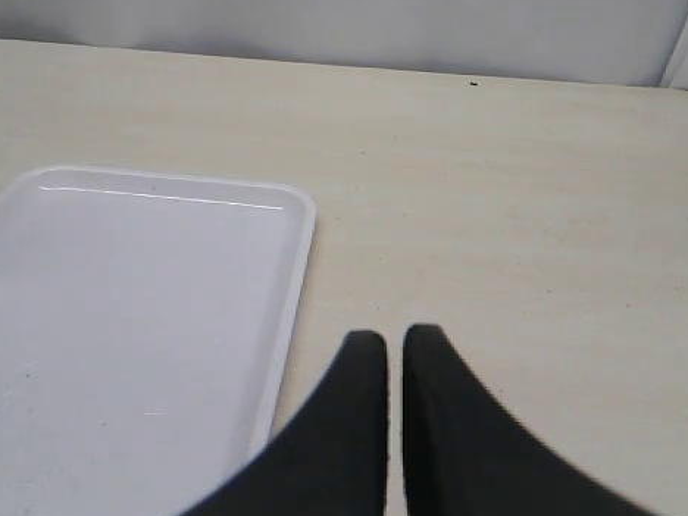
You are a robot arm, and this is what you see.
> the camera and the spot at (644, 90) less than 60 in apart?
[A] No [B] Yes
B
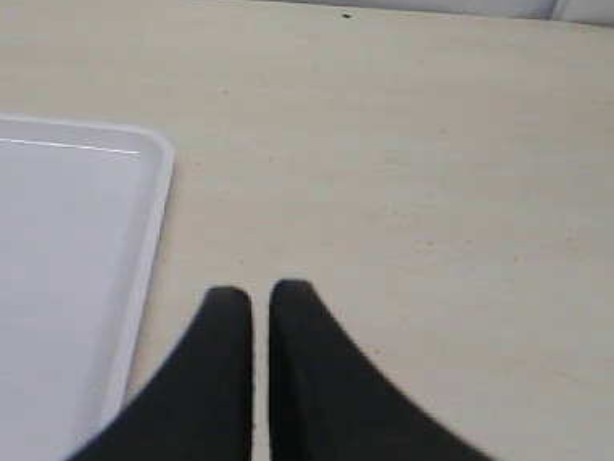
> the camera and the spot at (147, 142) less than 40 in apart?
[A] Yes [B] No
A
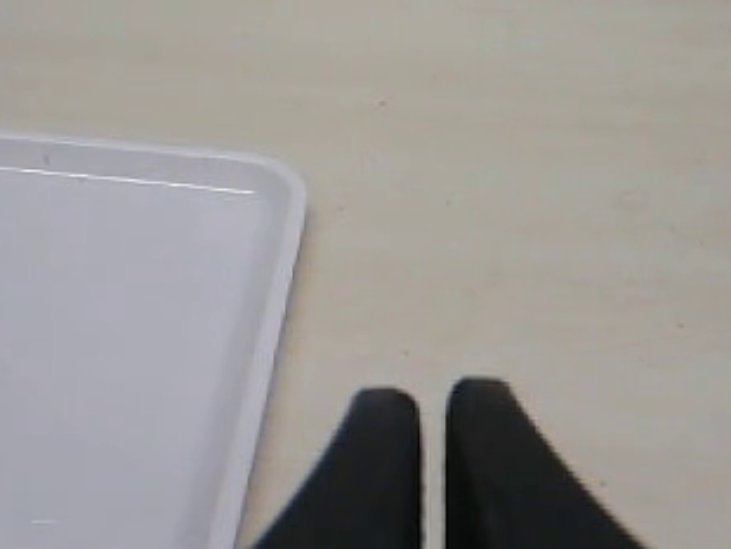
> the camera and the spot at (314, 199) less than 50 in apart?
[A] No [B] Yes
B
